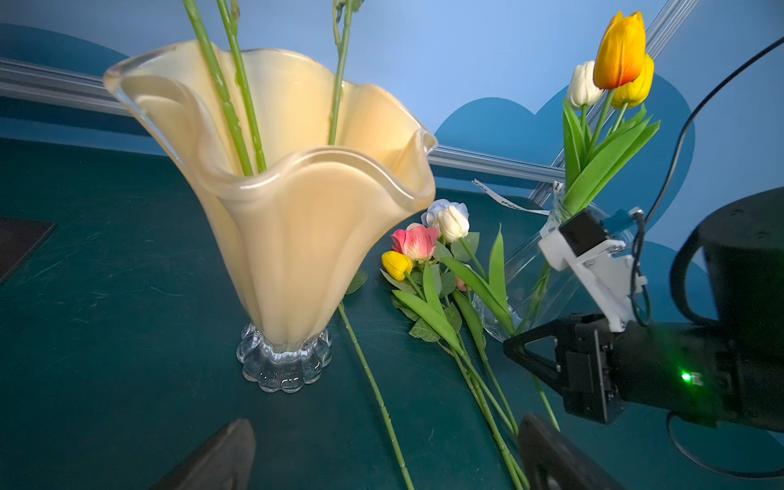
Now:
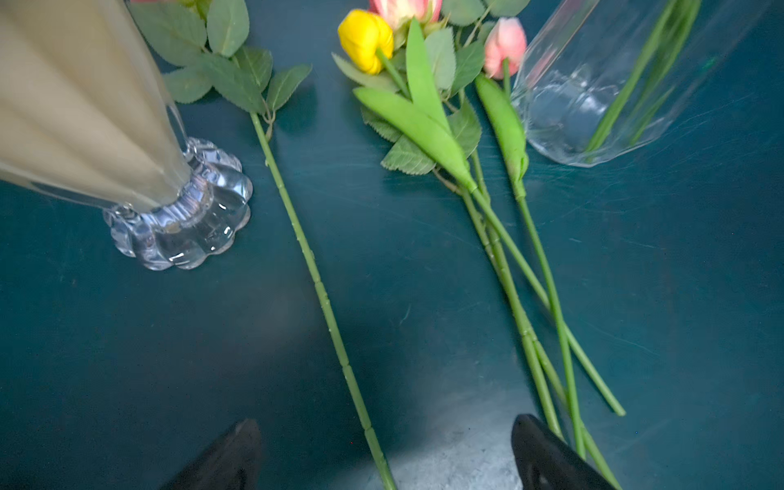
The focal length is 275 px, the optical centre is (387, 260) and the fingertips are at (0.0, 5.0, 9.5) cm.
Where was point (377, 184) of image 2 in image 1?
[404, 345]
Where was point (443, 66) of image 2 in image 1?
[436, 283]
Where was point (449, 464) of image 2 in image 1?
out of view
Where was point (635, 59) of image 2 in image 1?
[530, 299]
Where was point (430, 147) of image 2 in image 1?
[438, 327]
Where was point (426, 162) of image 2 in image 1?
[434, 335]
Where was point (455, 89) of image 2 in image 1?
[441, 294]
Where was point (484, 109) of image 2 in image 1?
[459, 308]
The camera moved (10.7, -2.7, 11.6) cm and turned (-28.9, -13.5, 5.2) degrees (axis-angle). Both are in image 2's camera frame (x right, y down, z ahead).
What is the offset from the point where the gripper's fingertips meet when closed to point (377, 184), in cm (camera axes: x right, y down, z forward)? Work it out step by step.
Match in image 1: (404, 345)
Lens distortion: small
Without the rotation = (404, 345) rotated by (28.9, 13.5, -5.2) degrees = (473, 198)
Shift in x = 473 - 377 = 96 px
Pixels from centre = 473 - 387 = 86 px
Depth = (focal length * move right - pixels from centre * move ahead) / shift = (275 * 10.7 - 86 * 11.6) / 96 = (2942.5 - 997.6) / 96 = 1944.9 / 96 = 20.3 cm
Right of the camera ≈ -0.7 cm
Down from the camera ≈ -5.2 cm
Offset = (right, down, depth) - fingertips = (-0.7, -5.2, 20.3) - (0.0, 5.0, 9.5) = (-0.7, -10.2, 10.8) cm
Would closing now pinch that exact spot? no
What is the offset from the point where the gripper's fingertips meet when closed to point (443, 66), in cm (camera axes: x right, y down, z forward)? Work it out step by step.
Match in image 1: (436, 283)
Lens distortion: small
Without the rotation = (436, 283) rotated by (28.9, 13.5, -5.2) degrees = (513, 123)
Shift in x = 513 - 443 = 70 px
Pixels from centre = 513 - 387 = 126 px
Depth = (focal length * move right - pixels from centre * move ahead) / shift = (275 * 10.7 - 126 * 11.6) / 70 = (2942.5 - 1461.6) / 70 = 1480.9 / 70 = 21.2 cm
Right of the camera ≈ 4.4 cm
Down from the camera ≈ -14.1 cm
Offset = (right, down, depth) - fingertips = (4.4, -14.1, 21.2) - (0.0, 5.0, 9.5) = (4.4, -19.1, 11.7) cm
Would closing now pinch that exact spot? no
